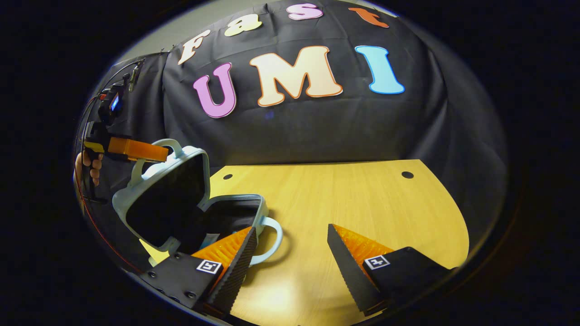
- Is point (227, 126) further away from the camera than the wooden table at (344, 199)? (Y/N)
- Y
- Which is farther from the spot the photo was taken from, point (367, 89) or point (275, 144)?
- Point (275, 144) lies farther out.
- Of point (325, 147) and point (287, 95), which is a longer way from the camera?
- It would be point (325, 147).
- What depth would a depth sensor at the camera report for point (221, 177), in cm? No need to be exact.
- I'd say 74 centimeters.
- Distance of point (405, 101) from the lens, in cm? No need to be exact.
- Around 45 centimeters.
